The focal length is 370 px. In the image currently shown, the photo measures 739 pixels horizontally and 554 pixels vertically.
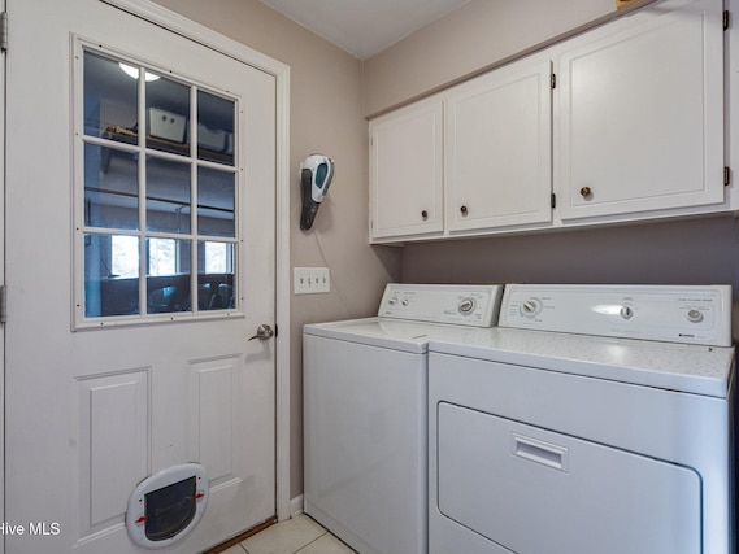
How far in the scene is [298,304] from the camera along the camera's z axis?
180cm

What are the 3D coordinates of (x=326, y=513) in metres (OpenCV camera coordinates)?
(-0.20, 1.08, 1.68)

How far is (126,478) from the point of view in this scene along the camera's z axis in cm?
130

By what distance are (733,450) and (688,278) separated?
75 cm

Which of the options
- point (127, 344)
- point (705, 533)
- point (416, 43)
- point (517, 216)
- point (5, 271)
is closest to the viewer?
point (705, 533)

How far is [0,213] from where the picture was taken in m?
1.06

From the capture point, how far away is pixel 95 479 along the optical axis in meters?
1.24

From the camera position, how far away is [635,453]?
0.91m

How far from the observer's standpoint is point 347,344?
61.9 inches

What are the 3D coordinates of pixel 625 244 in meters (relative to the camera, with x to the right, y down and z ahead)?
(1.05, -0.13, 1.57)

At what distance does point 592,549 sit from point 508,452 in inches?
11.1

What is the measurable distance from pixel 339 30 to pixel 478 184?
3.50ft

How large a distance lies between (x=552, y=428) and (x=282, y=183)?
56.2 inches

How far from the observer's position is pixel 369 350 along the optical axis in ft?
4.82

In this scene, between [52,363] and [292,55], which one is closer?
[52,363]

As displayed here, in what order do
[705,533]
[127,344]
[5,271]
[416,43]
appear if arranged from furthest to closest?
[416,43]
[127,344]
[5,271]
[705,533]

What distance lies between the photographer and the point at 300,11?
173 cm

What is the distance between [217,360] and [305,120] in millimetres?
1214

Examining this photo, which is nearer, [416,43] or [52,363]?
[52,363]

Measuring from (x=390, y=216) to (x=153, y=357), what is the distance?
129 centimetres

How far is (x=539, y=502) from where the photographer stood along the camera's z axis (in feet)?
3.48

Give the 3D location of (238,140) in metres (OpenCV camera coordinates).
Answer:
(-0.57, -0.59, 1.60)

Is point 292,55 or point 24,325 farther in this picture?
point 292,55
